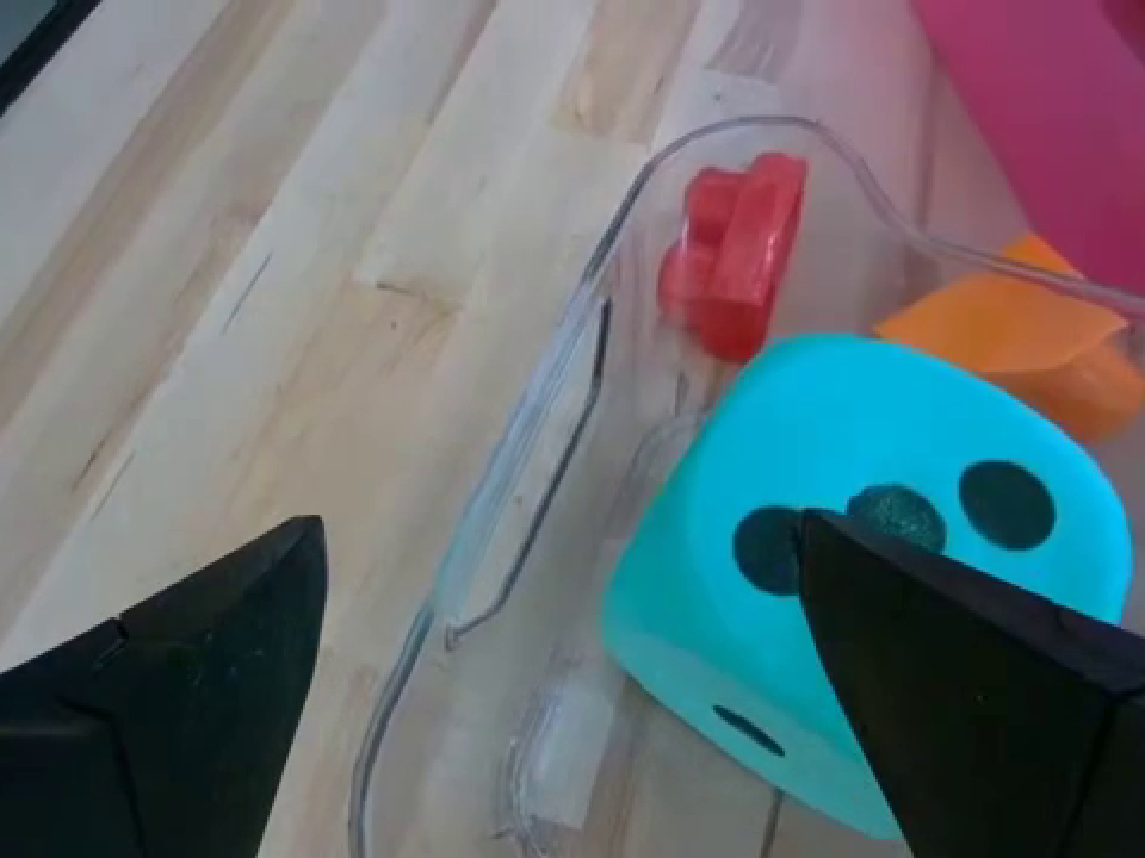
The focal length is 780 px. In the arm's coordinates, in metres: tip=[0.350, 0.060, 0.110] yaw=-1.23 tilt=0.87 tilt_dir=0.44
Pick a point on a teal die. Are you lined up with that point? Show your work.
Teal die: pixel (857, 430)
Where the gripper would land, going straight down: (594, 703)
Offset right in the image: about 0.055 m
Offset up in the image: about 0.036 m
Image right, in the arm's axes = (cos(yaw), sin(yaw)) = (cos(-1.23), sin(-1.23)) = (0.334, -0.942)
Image up, in the arm's axes = (-sin(yaw), cos(yaw)) = (0.942, 0.334)
Move = offset right * image right + offset up * image up = 0.055 * (0.334, -0.942) + 0.036 * (0.942, 0.334) = (0.052, -0.040) m
New position = tip + move = (0.350, 0.060) + (0.052, -0.040) = (0.402, 0.020) m
Length of the move = sqrt(0.052^2 + (-0.040)^2) = 0.066 m
Lined up (within 0.02 m)? 0.066 >= 0.02, so no
